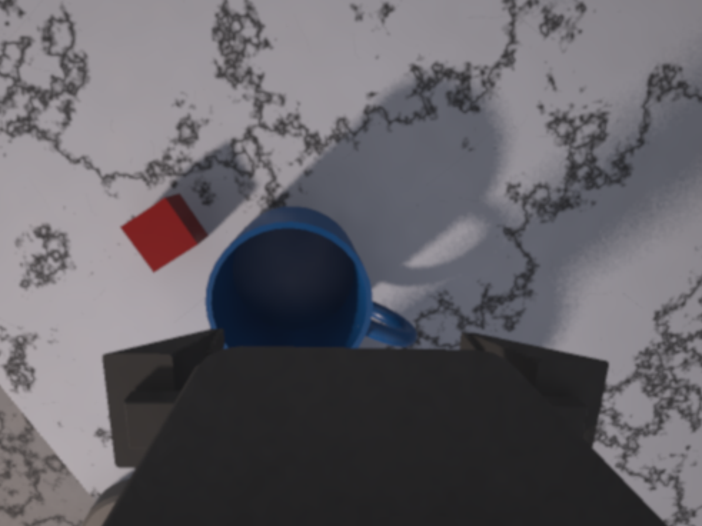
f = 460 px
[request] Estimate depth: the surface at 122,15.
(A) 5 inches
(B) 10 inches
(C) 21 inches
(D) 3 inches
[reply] B
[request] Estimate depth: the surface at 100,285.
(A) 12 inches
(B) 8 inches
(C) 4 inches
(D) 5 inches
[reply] A
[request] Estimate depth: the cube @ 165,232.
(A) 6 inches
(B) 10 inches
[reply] B
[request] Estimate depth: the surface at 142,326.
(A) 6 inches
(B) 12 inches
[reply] B
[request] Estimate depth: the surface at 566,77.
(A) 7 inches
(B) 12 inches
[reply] B
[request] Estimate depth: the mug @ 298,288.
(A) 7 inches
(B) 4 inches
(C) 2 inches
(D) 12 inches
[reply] D
